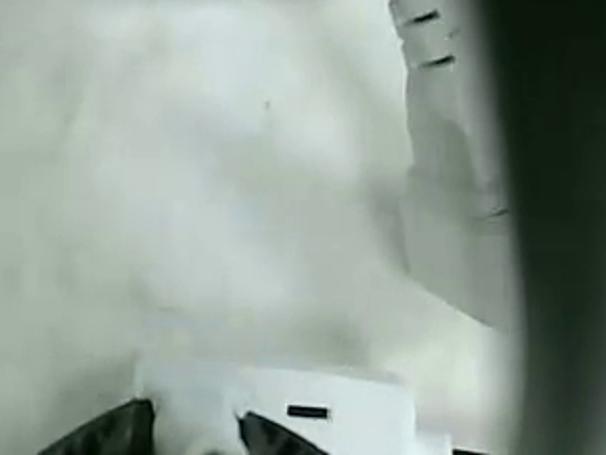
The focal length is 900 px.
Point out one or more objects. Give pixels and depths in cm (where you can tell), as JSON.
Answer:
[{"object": "thick dark cable", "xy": [601, 116]}, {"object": "small white plug", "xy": [331, 418], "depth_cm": 14.2}]

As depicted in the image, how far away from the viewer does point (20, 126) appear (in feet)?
0.535

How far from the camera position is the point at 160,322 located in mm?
158

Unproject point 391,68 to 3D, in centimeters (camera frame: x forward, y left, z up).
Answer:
(17.5, -1.7, 3.0)

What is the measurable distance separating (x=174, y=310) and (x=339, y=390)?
0.035m

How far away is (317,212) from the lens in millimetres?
166

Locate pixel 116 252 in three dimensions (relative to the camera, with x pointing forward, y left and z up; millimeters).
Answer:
(160, 34, -4)

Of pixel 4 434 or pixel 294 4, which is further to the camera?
pixel 294 4

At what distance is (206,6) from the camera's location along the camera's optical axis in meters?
0.173

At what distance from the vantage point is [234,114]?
6.65 inches

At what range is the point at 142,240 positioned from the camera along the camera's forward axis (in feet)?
0.528

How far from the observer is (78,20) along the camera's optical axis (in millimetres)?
169

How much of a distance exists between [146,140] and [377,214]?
0.045 meters

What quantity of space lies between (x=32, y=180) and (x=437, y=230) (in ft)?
0.238

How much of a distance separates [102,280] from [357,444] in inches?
2.11

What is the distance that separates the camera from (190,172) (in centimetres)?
16.5
